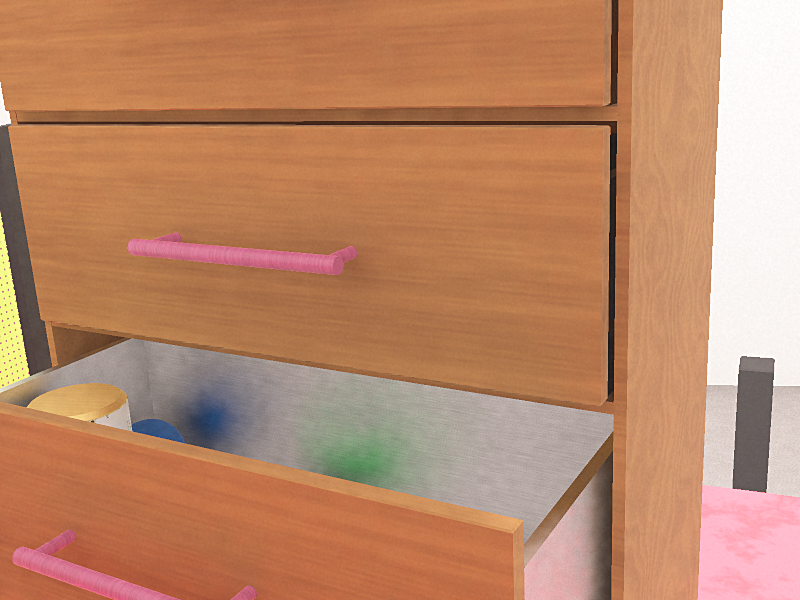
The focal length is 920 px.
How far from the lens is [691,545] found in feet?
2.309

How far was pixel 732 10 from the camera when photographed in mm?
3150

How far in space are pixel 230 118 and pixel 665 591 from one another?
43.4 centimetres

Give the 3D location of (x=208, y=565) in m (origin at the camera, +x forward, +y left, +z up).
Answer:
(0.510, 0.106, -0.147)

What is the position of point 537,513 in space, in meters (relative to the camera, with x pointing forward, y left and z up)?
(0.648, -0.097, -0.150)

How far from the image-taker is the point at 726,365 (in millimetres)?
3506

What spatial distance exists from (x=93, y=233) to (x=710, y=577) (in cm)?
66.2

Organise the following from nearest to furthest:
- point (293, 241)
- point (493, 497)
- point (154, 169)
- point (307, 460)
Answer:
point (293, 241)
point (154, 169)
point (493, 497)
point (307, 460)

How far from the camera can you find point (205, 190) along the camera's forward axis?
0.598m

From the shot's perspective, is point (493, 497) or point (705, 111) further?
point (493, 497)

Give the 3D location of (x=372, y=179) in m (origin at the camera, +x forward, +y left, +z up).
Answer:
(0.532, 0.016, 0.070)

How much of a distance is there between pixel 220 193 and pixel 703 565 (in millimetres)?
632

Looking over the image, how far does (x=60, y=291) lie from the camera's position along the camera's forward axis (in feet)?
2.289

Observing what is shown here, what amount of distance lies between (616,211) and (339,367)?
21.3cm

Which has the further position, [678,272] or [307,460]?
[307,460]

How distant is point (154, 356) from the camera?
2.629ft

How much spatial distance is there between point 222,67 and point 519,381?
0.262m

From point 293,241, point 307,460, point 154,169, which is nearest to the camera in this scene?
point 293,241

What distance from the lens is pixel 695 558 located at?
723mm

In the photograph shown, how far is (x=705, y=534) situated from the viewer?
0.980 meters

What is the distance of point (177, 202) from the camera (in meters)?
0.613

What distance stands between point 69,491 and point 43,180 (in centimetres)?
24.2
